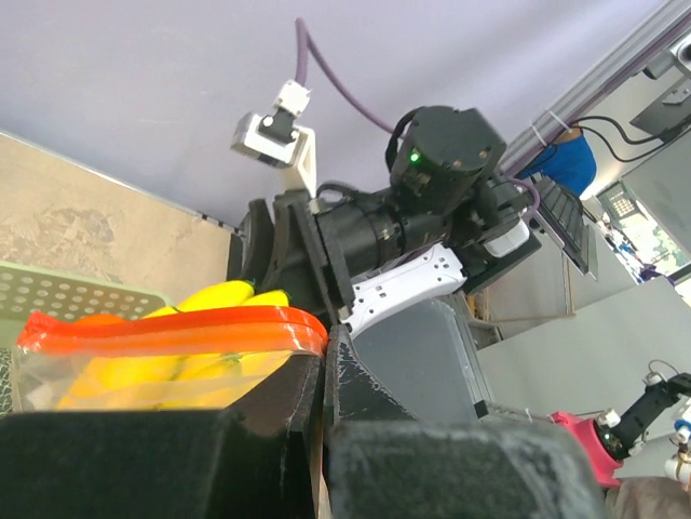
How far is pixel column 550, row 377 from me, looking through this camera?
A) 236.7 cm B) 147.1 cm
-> A)
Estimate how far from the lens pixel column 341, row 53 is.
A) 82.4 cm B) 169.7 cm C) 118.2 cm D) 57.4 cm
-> D)
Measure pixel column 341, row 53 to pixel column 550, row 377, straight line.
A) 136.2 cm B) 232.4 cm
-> B)
